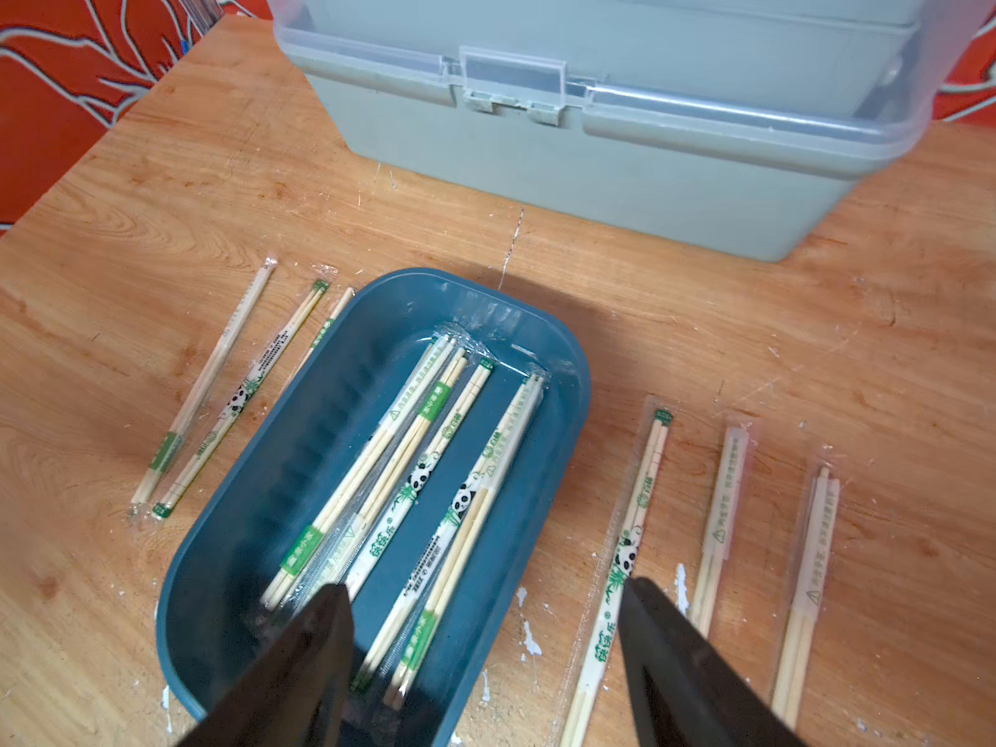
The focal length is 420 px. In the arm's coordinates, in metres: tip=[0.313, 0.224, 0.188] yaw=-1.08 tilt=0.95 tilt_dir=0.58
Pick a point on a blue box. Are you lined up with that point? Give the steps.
Blue box: pixel (315, 415)
Spot straight below the gripper: (526, 599)
Gap right in the picture: about -0.133 m
Gap up in the picture: about 0.101 m
Picture right, in the arm's axes = (cos(yaw), sin(yaw)) = (cos(-1.08), sin(-1.08)) = (0.471, -0.882)
Picture up, in the arm's axes = (-sin(yaw), cos(yaw)) = (0.882, 0.471)
Move = gap right * picture right + gap up * picture up = -0.133 * (0.471, -0.882) + 0.101 * (0.882, 0.471) = (0.026, 0.165) m
New position = tip + move = (0.313, 0.224) + (0.026, 0.165) = (0.339, 0.389) m
Distance to move = sqrt(0.026^2 + 0.165^2) = 0.167 m
Lined up (within 0.02 m)? 0.167 >= 0.02, so no
